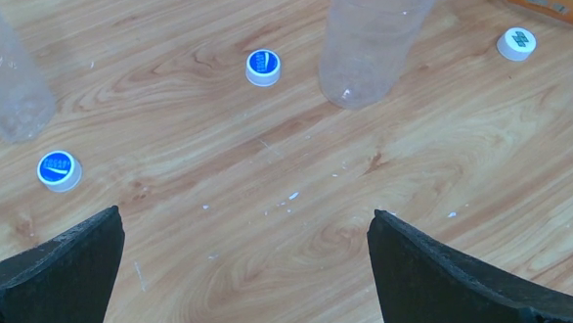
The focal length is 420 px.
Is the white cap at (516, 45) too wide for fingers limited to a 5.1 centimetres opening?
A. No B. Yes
A
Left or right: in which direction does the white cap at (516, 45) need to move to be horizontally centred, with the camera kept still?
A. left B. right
A
